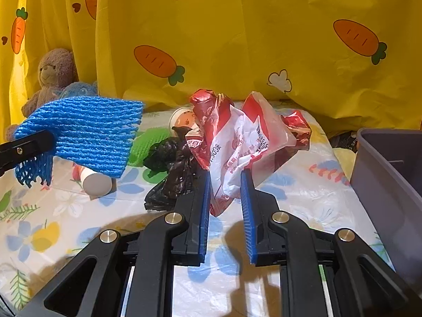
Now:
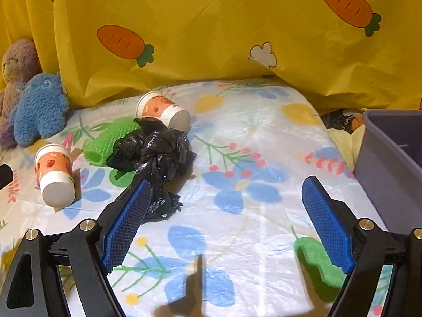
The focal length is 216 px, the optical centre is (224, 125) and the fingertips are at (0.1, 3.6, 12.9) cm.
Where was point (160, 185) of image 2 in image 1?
[189, 180]
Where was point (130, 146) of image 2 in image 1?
[165, 150]
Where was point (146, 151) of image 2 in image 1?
[181, 152]
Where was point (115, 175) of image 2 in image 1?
[148, 173]
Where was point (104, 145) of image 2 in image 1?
[140, 148]
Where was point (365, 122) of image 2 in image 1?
[357, 138]
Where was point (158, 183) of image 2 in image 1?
[188, 178]
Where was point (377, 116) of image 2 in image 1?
[372, 134]
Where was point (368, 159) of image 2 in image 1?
[361, 170]
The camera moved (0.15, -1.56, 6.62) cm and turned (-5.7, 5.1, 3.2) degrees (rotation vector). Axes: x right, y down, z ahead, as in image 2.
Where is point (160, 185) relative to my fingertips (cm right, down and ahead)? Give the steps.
Same point in image 1: (189, 180)
Lens distortion: too large to triangulate
Estimated depth: about 22.2 cm
Right of the camera: about -7.1 cm
Down from the camera: about 6.5 cm
From the fingertips = (right, down, depth) - fingertips = (-7.1, 6.5, 22.2) - (0.1, 3.6, 12.9) = (-7.2, 2.9, 9.3) cm
Between the fingers? no
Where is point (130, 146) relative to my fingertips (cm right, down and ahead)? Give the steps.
Same point in image 1: (165, 150)
Lens distortion: too large to triangulate
Estimated depth: about 27.1 cm
Right of the camera: about -12.7 cm
Down from the camera: about 2.9 cm
From the fingertips = (right, down, depth) - fingertips = (-12.7, 2.9, 27.1) - (0.1, 3.6, 12.9) = (-12.8, -0.7, 14.2) cm
Between the fingers? no
